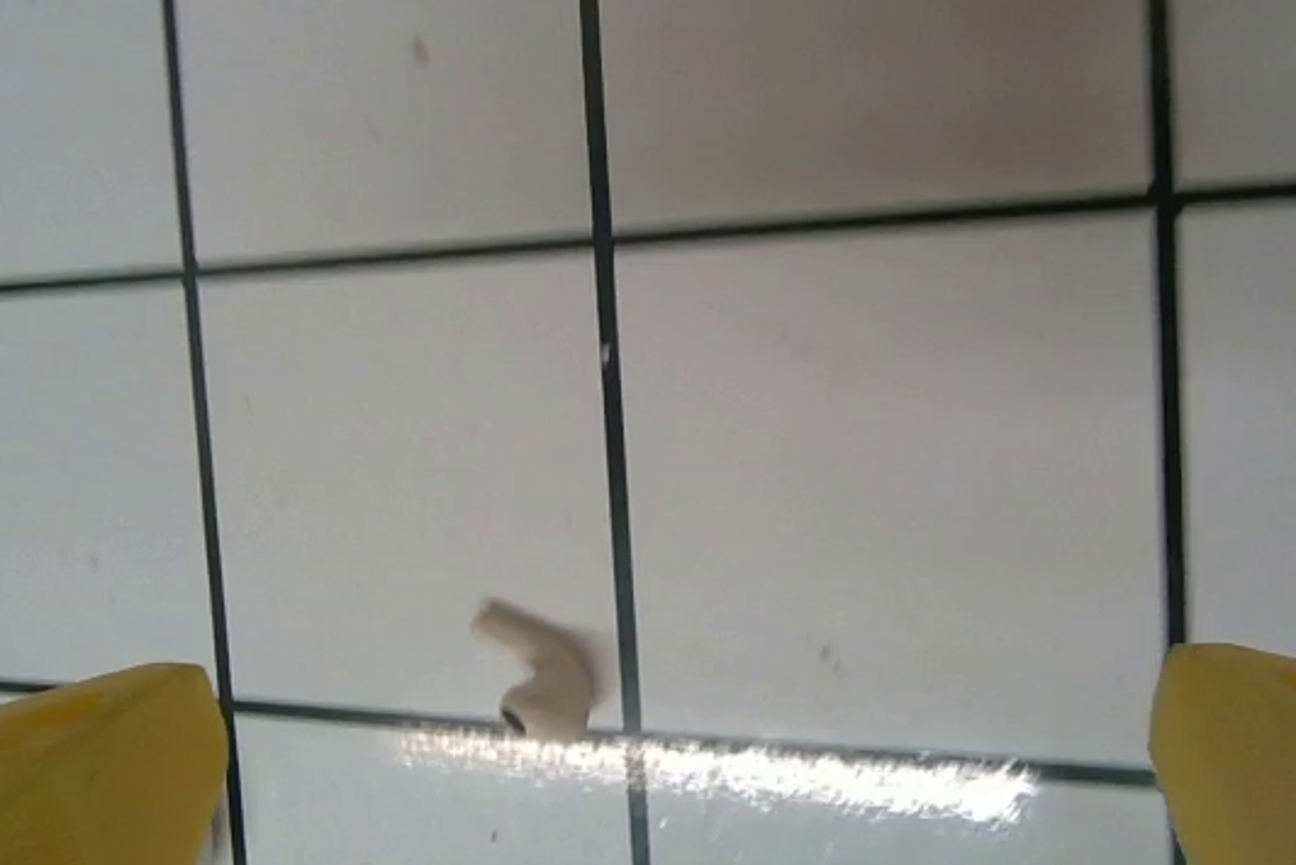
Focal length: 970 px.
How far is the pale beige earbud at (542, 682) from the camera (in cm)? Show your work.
Real size ≈ 2.7 cm
Edge pixels: (520, 613), (560, 738)
Size in pixels = √((560 − 520)² + (738 − 613)²) = 131 px
Distance = focal length × real size / size in pixels = 970 × 2.7 / 131 = 20.0 cm
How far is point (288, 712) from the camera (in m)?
0.217
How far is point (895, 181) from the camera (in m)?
0.172
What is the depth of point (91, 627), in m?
0.232
